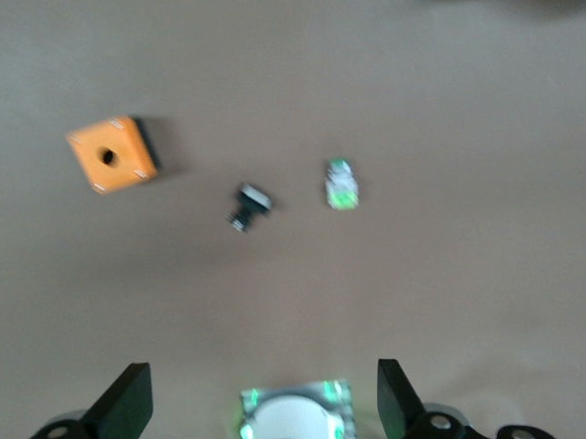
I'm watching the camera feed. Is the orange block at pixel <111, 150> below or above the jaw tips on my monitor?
above
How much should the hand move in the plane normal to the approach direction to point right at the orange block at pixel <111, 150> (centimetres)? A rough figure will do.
left: 22 centimetres, up: 13 centimetres
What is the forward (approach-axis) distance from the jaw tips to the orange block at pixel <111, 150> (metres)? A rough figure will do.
approx. 0.33 metres
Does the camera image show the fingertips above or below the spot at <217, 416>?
above
